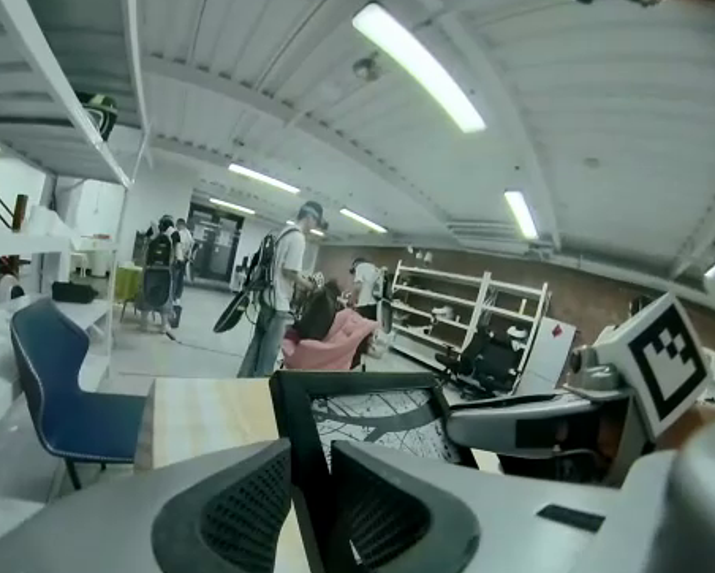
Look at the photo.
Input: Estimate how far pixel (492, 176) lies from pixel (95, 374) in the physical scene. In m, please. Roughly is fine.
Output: 4.42
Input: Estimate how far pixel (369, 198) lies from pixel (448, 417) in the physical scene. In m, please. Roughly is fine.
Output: 4.92
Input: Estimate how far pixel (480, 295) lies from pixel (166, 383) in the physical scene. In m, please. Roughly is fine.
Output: 4.65
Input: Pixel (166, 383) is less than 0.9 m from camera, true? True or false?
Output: True
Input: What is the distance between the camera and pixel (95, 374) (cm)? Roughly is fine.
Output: 91
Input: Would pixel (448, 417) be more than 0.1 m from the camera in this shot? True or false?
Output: True
